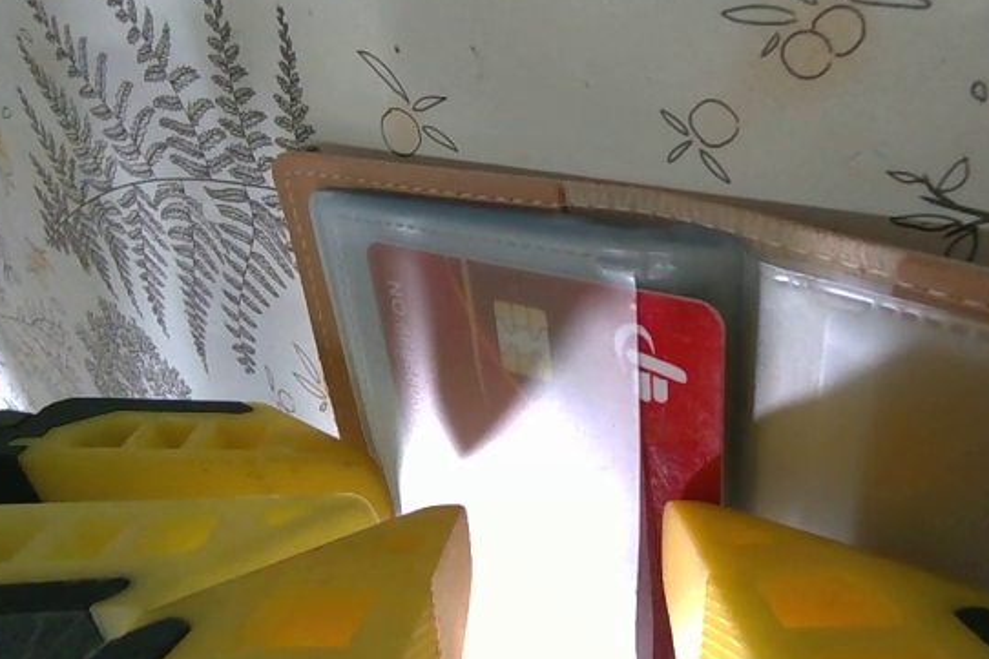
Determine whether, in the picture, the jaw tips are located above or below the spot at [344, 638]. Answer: Above.
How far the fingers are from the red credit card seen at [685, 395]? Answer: ~0.024 m.
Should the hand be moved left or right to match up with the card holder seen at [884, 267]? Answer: Right.
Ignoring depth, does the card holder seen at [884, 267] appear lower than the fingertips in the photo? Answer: No.
